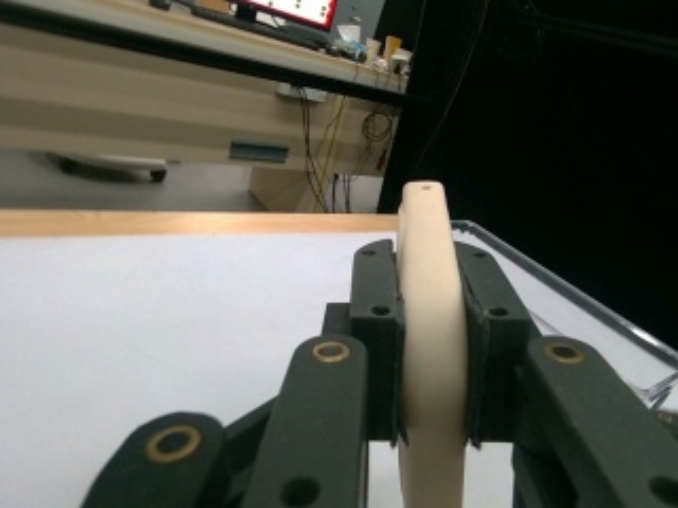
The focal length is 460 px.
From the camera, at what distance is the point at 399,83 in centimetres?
165.9

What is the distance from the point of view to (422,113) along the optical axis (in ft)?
4.84

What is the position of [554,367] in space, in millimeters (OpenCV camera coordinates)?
(33, 17, 68)

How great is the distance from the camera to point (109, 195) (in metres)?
1.87

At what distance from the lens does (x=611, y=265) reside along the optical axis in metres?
1.18

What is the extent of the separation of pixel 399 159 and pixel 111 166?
118.8cm

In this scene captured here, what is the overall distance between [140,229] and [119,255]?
0.10 metres

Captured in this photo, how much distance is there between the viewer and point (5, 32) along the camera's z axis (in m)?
1.14

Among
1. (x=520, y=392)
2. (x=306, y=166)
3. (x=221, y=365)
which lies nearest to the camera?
(x=520, y=392)

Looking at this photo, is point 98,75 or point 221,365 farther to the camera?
point 98,75

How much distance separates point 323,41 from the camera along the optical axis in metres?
1.73

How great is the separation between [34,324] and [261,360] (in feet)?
0.49

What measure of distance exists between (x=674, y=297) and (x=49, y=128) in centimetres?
166.9

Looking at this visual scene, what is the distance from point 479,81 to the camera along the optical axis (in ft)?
4.62

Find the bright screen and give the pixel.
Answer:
(289,9)

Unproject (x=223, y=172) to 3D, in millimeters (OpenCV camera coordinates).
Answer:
(-584, -417, 2401)

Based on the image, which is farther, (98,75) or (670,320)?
(98,75)

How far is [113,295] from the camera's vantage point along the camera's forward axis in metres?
0.36
